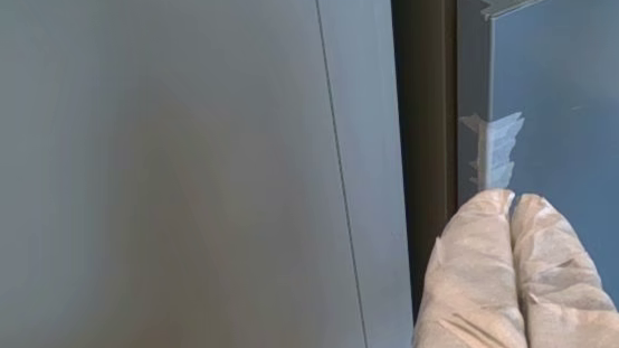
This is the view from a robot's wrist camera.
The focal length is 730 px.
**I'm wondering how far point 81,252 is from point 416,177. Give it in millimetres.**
Around 344 millimetres.

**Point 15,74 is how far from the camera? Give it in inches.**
Around 19.7 inches.

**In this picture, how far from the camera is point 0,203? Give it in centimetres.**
Around 53.6 centimetres.

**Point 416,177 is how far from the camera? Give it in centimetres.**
Around 78.1 centimetres.

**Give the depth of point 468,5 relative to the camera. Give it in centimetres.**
Around 60.4 centimetres.

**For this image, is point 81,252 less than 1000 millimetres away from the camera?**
Yep.

